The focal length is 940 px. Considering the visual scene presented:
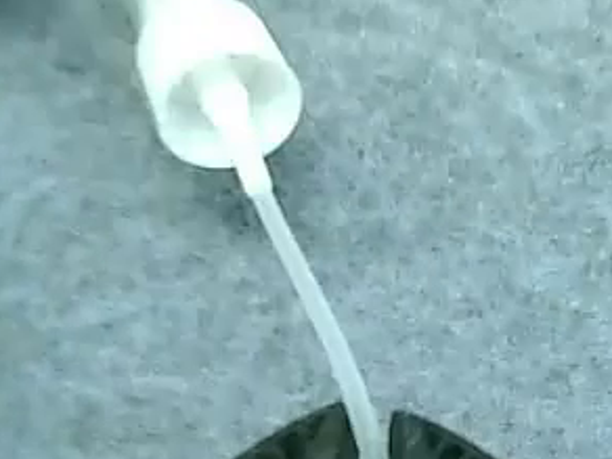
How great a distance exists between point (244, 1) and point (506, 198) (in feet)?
0.212

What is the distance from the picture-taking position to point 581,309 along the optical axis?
0.648 feet

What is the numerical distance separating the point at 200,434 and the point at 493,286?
7.1 cm

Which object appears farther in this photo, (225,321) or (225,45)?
(225,321)

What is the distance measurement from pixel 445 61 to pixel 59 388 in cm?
10.4

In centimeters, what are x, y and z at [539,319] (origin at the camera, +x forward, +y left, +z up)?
(19.8, -5.0, -1.9)

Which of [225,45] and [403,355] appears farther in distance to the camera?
[403,355]

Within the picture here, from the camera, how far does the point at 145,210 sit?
19.5 cm

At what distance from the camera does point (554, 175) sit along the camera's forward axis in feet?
0.625

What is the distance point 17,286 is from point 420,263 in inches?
3.19

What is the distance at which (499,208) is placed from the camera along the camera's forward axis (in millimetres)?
192

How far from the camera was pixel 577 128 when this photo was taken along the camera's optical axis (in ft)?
0.616

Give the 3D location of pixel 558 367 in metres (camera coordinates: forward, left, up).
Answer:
(0.201, -0.055, -0.030)

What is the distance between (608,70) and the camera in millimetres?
185

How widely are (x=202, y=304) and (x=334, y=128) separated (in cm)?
4.6

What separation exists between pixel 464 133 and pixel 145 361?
3.21 inches

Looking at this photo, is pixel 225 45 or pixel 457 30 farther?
pixel 457 30

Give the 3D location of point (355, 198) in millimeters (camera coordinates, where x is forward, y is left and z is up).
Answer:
(193, -10, 6)

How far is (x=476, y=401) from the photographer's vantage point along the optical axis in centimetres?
20.3

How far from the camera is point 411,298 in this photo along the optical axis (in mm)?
198

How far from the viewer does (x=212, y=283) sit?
0.652 feet
